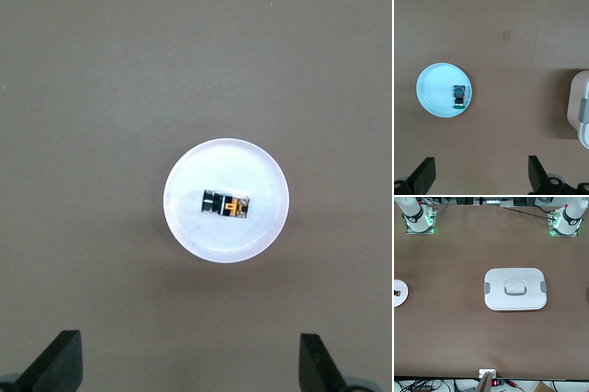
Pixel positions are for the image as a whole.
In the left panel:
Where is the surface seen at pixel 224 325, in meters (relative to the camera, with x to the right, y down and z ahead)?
(0.046, 0.209, 0.592)

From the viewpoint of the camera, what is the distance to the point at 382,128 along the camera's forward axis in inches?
21.60

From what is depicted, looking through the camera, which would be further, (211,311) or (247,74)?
(211,311)

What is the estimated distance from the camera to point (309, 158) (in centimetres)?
55.6

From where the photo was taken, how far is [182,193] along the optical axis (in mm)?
561

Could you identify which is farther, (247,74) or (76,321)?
(76,321)

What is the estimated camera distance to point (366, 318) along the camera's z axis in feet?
1.928

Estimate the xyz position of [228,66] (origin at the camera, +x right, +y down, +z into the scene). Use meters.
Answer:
(0.047, -0.187, 0.541)

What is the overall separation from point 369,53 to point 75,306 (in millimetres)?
589

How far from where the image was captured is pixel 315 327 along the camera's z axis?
0.590 metres

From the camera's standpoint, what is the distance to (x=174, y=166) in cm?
54.0

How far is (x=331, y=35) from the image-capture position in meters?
0.533

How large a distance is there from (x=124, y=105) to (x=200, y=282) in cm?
29.1

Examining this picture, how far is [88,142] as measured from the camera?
558 millimetres

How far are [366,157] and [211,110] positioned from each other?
24.6cm

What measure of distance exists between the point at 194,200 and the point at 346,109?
10.44 inches

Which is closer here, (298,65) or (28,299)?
(298,65)
